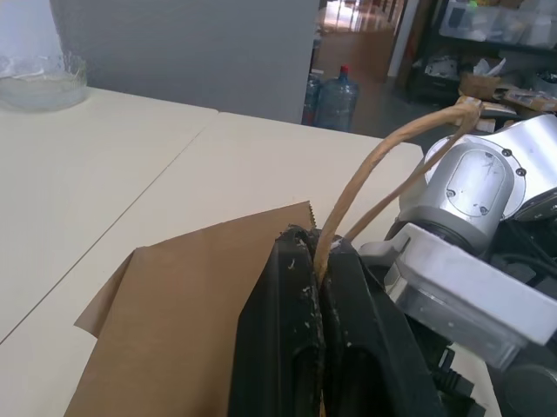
> What depth does the camera see the point at [496, 225] at in millimetres?
~178 millimeters
> What distance is the point at [0, 312] from the camera at in millimetres?
~288 millimeters
> How far from the camera would you say the point at [68, 90] is in millimetres?
~623 millimeters
> what is distance of the point at [137, 182] to the camera
(in millimetres)
~459 millimeters
> Say the depth of the point at [248, 310]. (in millimetres)
~66 millimeters
> Please report the distance between the lens and the point at [446, 330]. (in millimetres)
~116 millimeters
> please estimate depth for the point at [110, 229]
(in millimetres)
~383 millimeters
